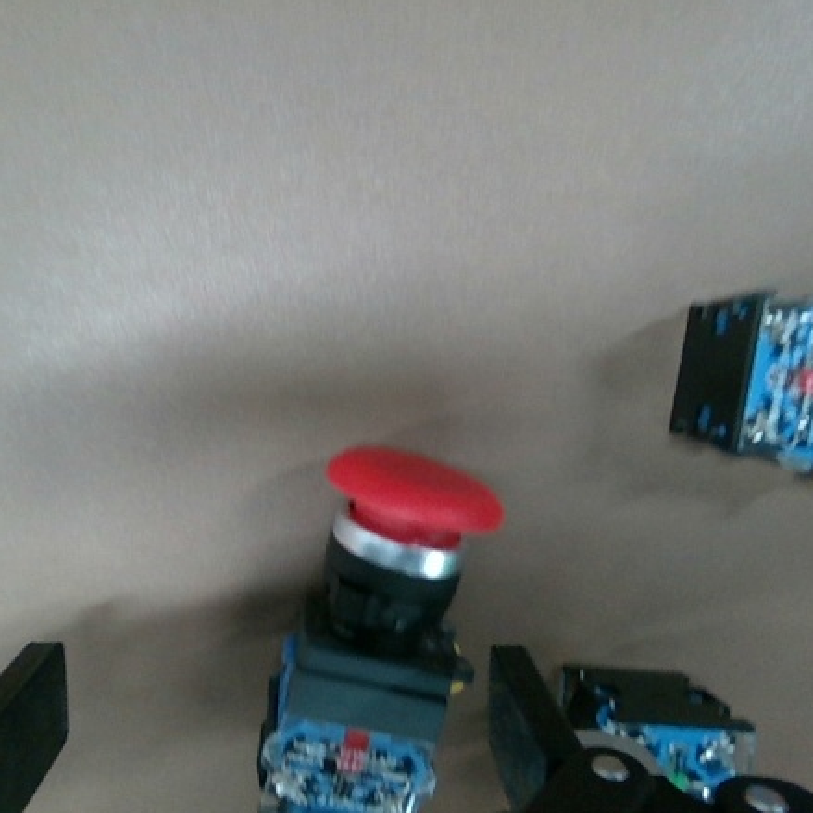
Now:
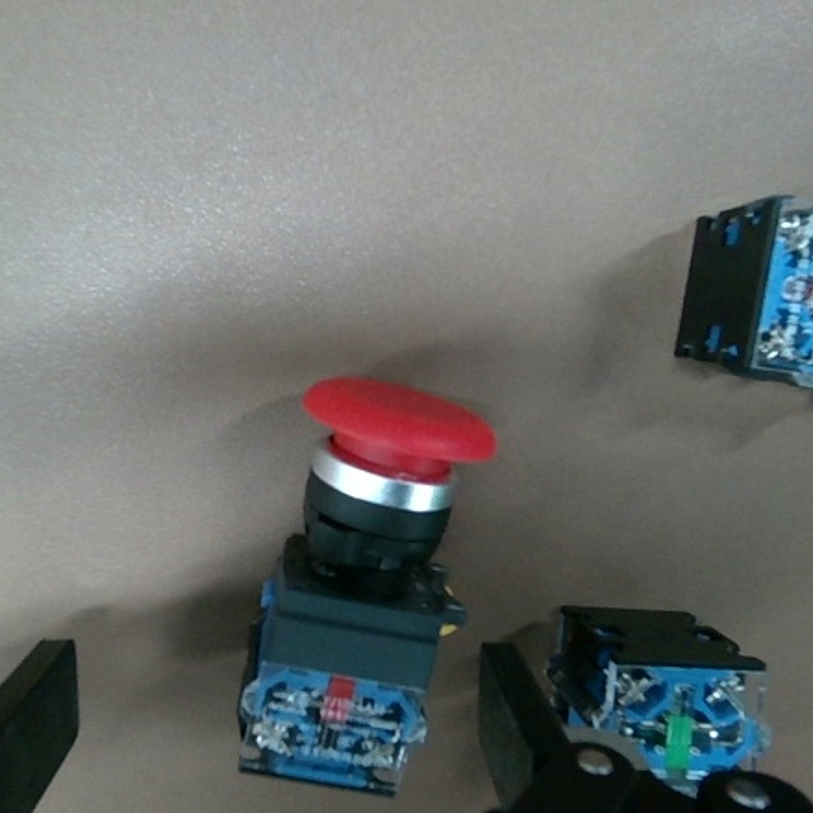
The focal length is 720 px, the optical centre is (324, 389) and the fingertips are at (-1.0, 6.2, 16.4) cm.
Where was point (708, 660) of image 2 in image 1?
[700, 720]
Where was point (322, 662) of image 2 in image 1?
[339, 716]
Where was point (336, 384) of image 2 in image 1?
[356, 454]
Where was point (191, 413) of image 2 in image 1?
[216, 465]
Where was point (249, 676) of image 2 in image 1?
[269, 727]
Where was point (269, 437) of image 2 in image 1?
[287, 485]
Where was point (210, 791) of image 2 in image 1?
out of view
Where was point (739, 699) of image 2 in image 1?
[730, 759]
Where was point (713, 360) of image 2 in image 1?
[705, 438]
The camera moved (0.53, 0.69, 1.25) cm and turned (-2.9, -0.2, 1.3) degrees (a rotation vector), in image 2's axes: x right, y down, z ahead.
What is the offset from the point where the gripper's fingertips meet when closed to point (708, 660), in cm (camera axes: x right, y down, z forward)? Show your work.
Match in image 1: (700, 720)
Lens distortion: small
Without the rotation = (700, 720) rotated by (2.9, 0.2, -1.3) degrees = (702, 669)
Parallax in y = 669 - 660 = 9 px, too small to triangulate
Estimated depth: about 14.7 cm
Right of the camera = (x - centre x) * depth / focal length = (708 - 324) * 14.7 / 720 = 7.8 cm
Down from the camera = (y - centre y) * depth / focal length = (660 - 389) * 14.7 / 720 = 5.5 cm
From the fingertips = (right, down, depth) - fingertips = (7.8, 5.5, 14.7) - (-1.0, 6.2, 16.4) = (8.8, -0.7, -1.7) cm
Between the fingers? no
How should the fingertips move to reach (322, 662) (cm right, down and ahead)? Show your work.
Match in image 1: (339, 716)
Lens distortion: small
Without the rotation = (339, 716) rotated by (2.9, 0.2, -1.3) degrees = (348, 673)
Parallax in x = 348 - 322 = 26 px
Pixels from centre = 348 - 324 = 24 px
Depth = (focal length * move right - pixels from centre * move ahead) / parallax = (720 * 0.53 - 24 * 1.25) / 26 = (381.6 - 30) / 26 = 351.6 / 26 = 13.5 cm
Right of the camera = (x - centre x) * depth / focal length = (322 - 324) * 13.5 / 720 = 0.0 cm
Down from the camera = (y - centre y) * depth / focal length = (662 - 389) * 13.5 / 720 = 5.1 cm
From the fingertips = (right, down, depth) - fingertips = (0.0, 5.1, 13.5) - (-1.0, 6.2, 16.4) = (1.0, -1.1, -2.9) cm
Between the fingers? maybe
